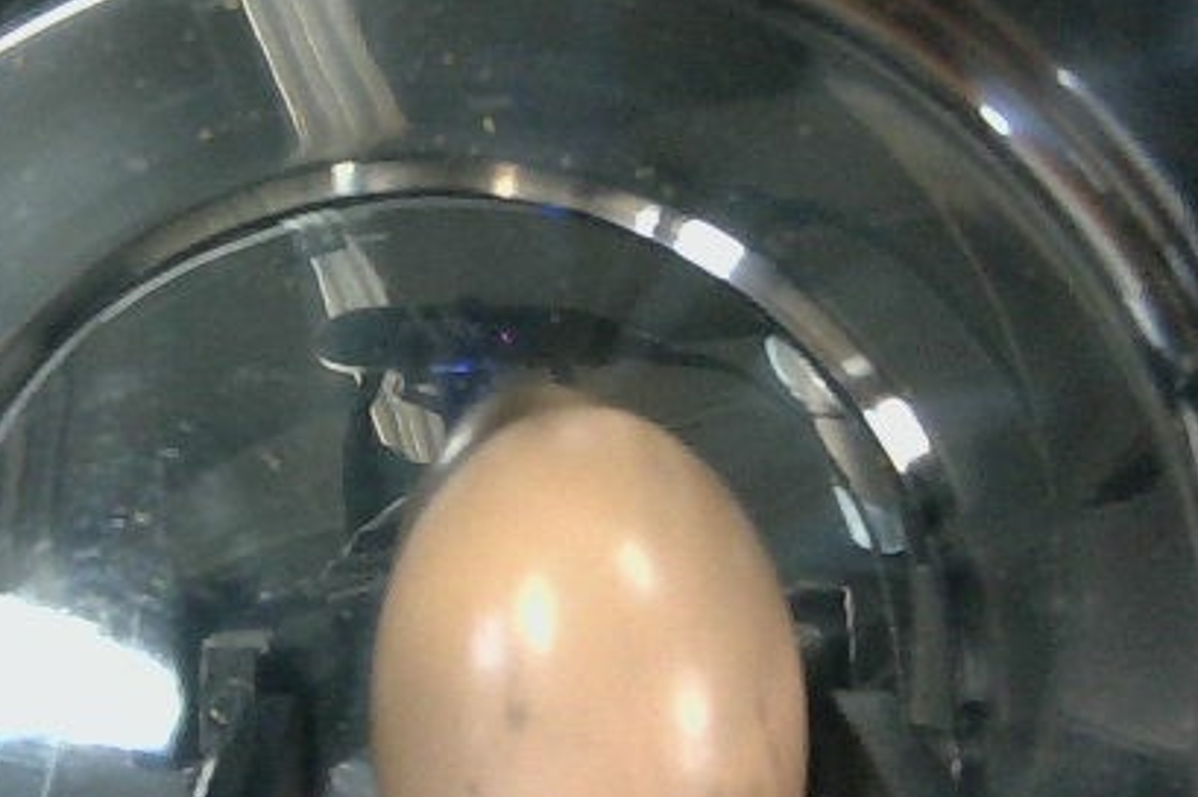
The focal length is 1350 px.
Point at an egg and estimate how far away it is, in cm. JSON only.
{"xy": [593, 701], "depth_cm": 13.5}
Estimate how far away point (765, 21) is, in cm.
16.8
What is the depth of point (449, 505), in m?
0.158
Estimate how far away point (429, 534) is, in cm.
15.8
